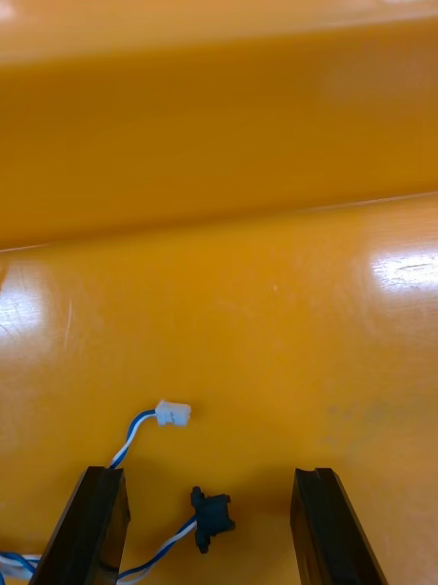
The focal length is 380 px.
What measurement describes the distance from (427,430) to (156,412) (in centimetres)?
7.6

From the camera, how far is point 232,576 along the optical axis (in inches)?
3.93

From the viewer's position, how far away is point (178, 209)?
10.5 centimetres

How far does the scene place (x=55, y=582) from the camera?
2.67 inches

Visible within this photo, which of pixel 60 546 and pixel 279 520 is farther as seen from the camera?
pixel 279 520

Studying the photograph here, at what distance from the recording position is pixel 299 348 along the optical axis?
4.25 inches

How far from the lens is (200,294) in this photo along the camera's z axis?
0.357ft

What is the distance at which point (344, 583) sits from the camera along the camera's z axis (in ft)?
0.224

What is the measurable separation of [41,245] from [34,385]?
0.040m

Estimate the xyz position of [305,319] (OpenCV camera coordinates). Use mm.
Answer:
(25, 8, 109)

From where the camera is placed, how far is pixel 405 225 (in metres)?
0.114

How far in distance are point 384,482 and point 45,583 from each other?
86 mm

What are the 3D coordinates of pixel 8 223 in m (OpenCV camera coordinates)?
(-0.055, -0.018, 0.097)

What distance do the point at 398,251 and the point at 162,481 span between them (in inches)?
3.75

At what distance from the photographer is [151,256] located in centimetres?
11.0

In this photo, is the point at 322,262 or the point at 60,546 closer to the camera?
the point at 60,546

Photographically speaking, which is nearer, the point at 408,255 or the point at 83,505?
the point at 83,505
